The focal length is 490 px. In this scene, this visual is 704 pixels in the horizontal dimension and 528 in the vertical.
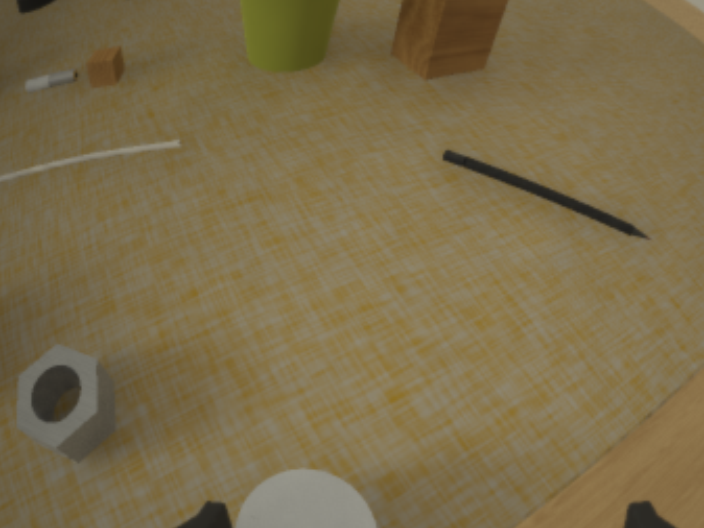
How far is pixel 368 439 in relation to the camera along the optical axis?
18.6 centimetres

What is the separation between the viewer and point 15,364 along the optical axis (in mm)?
196

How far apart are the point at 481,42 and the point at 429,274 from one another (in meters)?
0.22

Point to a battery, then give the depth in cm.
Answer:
(51,80), 32.8 cm

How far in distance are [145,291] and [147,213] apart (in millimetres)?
51

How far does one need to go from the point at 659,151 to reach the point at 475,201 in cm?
19.7

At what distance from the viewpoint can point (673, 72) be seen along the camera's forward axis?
1.522ft

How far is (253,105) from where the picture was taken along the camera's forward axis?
0.32 meters

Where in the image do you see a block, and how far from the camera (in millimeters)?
(448,24), 319 millimeters

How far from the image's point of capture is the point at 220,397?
0.635 ft

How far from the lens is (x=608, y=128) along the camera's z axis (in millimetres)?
349

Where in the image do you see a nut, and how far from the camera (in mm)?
[51,389], 181 mm

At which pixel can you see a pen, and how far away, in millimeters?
(542, 193), 278 millimeters

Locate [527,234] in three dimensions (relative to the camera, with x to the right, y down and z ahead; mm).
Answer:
(96, -18, 262)

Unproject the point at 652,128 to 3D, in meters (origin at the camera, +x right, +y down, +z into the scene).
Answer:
(0.251, -0.129, 0.364)

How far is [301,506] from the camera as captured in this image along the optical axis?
14.3 centimetres

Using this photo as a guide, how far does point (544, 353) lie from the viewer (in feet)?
0.70
